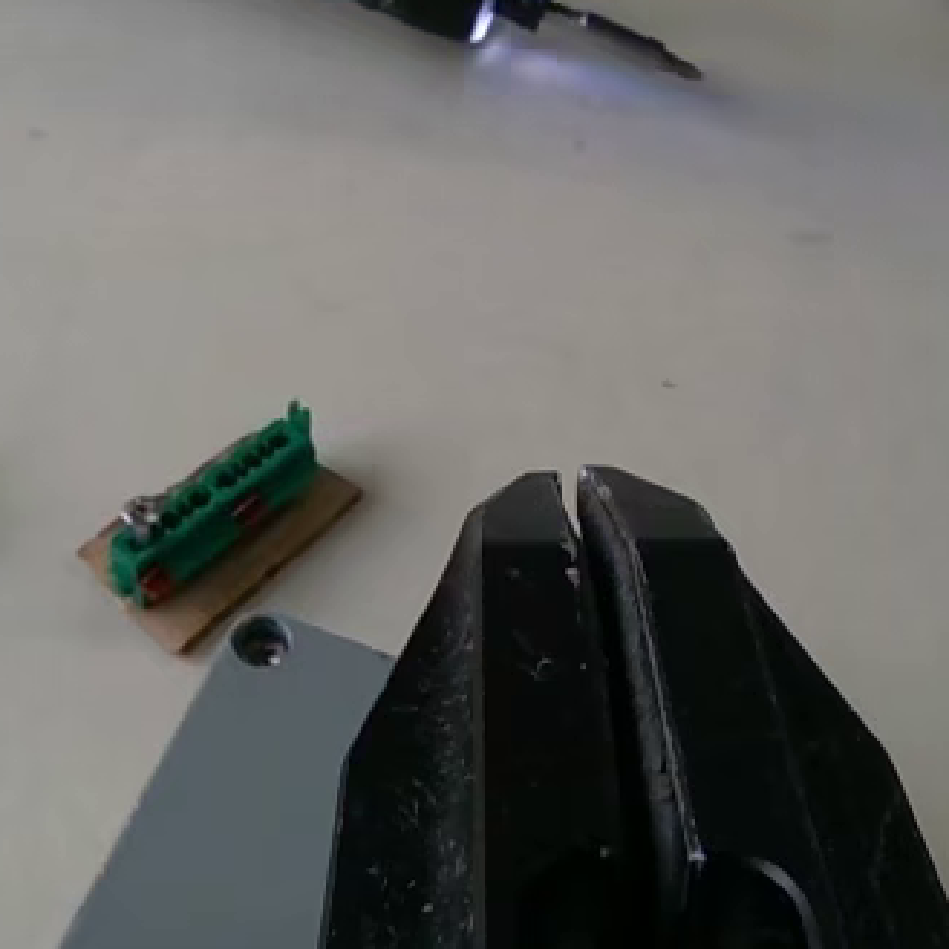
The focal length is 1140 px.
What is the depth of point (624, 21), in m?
0.38
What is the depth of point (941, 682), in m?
0.23
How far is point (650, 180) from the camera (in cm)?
32.7
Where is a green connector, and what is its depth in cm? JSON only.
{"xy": [180, 532], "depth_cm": 20.9}
